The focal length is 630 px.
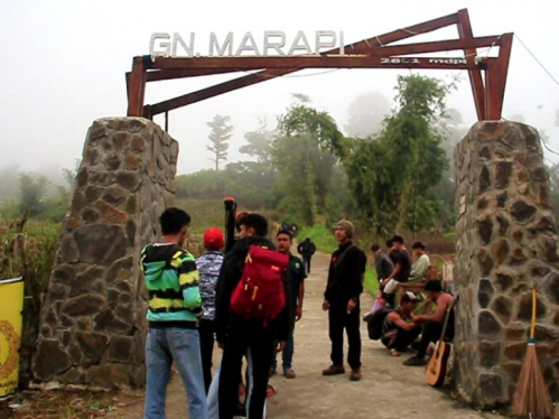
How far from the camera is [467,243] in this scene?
21.5ft

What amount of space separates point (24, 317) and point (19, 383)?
0.74 m

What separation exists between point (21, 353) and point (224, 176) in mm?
64431

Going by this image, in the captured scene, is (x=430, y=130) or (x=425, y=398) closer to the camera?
(x=425, y=398)

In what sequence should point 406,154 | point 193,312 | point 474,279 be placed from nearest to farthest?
point 193,312 < point 474,279 < point 406,154

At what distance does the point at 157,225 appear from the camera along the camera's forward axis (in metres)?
7.69

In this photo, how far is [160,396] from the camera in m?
4.45

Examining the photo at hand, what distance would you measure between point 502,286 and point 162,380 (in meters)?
3.44

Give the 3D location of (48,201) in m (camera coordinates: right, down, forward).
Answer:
(-15.52, -0.57, 43.46)

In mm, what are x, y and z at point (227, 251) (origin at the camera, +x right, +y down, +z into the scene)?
(-402, 329, 4972)

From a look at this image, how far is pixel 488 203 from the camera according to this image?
20.6 feet

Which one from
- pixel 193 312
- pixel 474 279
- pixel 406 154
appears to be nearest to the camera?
pixel 193 312

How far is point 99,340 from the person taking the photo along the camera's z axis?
264 inches

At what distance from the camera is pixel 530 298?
19.6ft

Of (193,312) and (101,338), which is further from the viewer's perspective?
(101,338)

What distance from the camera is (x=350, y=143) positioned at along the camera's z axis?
26.0 metres

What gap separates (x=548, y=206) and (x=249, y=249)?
348cm

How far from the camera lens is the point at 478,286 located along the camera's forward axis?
610cm

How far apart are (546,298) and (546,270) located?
0.28 meters

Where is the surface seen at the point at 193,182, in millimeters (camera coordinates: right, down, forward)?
(-8957, -2862, 66306)

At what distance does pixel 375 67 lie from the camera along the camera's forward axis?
23.9 ft

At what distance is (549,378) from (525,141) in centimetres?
235

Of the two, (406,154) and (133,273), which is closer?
(133,273)
